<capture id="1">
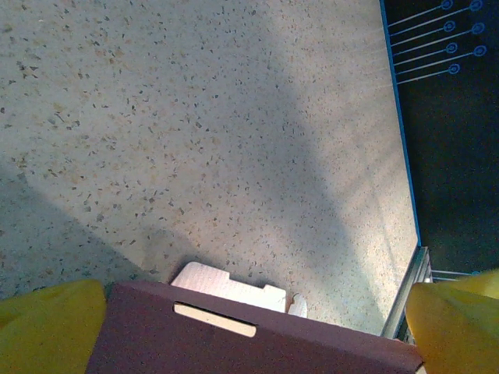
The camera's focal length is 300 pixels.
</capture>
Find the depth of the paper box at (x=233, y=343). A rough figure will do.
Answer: Around 0.10 m.
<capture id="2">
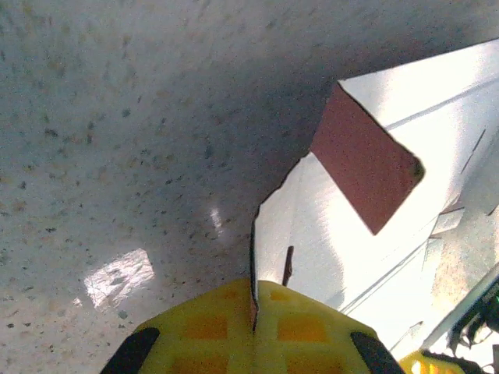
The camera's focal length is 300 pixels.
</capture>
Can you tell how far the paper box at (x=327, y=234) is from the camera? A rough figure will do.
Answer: 0.20 m.
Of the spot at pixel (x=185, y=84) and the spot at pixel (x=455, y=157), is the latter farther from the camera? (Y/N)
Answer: Y
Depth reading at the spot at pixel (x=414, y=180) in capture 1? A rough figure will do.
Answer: The camera is 0.65 m from the spot at pixel (x=414, y=180) in capture 1.
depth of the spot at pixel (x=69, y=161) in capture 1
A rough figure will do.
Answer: Roughly 0.14 m.
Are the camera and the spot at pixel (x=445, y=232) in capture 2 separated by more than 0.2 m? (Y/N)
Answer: Y
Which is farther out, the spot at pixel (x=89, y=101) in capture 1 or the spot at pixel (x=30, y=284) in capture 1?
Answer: The spot at pixel (x=89, y=101) in capture 1 is more distant.
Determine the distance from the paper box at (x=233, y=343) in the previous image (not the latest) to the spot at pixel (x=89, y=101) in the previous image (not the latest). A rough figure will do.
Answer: Roughly 0.13 m in a straight line.
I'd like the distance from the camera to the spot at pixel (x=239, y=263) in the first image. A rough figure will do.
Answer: 0.22 m or so.
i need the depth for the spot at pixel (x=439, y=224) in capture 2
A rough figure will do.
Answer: Estimated at 0.30 m.
